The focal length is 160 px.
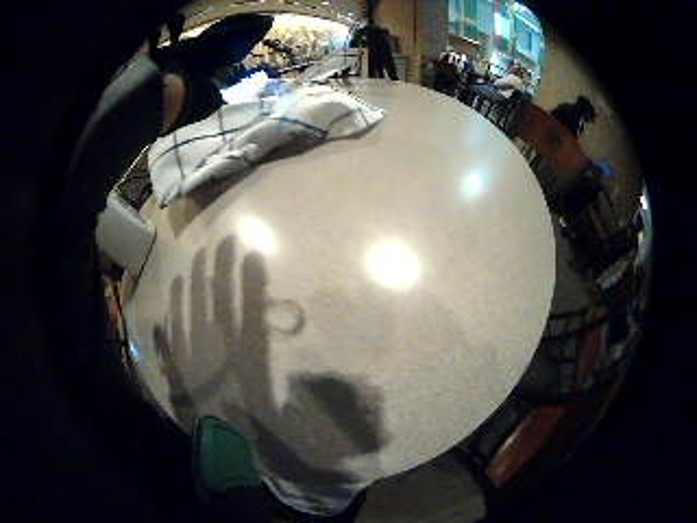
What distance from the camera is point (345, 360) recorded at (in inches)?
2.71

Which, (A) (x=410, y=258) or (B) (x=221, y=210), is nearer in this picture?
(A) (x=410, y=258)

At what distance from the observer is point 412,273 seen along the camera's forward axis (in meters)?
0.086

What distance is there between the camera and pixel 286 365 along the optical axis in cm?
6.8

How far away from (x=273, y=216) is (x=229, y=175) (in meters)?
0.090

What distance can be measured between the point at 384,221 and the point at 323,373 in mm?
91

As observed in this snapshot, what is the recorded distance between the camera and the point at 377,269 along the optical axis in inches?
3.46

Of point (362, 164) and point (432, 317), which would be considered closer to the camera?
point (432, 317)

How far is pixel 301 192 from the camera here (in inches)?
4.59

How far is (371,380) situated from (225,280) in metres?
0.104

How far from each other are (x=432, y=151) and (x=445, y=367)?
17.3cm

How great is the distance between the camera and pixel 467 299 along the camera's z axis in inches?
3.02

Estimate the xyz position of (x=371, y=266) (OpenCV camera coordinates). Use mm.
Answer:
(9, 8, 89)

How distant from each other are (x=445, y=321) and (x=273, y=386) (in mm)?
95

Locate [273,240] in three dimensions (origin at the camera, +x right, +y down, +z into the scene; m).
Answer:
(-0.052, -0.007, 0.099)

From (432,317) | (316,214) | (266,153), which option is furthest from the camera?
(266,153)

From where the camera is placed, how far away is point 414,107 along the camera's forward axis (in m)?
0.190

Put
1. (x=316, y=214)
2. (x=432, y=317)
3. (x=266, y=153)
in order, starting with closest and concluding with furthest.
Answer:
(x=432, y=317) < (x=316, y=214) < (x=266, y=153)

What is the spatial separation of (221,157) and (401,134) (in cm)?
18.3

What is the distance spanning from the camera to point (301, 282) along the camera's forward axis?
0.087m

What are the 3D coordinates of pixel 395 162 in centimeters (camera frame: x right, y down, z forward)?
(3.5, -7.6, 12.7)

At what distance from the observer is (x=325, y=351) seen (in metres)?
0.071

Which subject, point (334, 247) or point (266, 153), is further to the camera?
point (266, 153)
